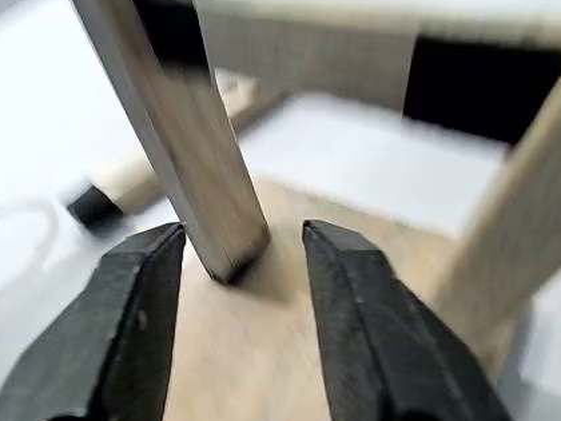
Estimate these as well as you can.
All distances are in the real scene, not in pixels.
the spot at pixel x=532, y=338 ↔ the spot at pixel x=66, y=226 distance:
286 millimeters
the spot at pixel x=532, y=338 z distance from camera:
181 millimeters
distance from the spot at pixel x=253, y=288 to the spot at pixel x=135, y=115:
96 millimeters
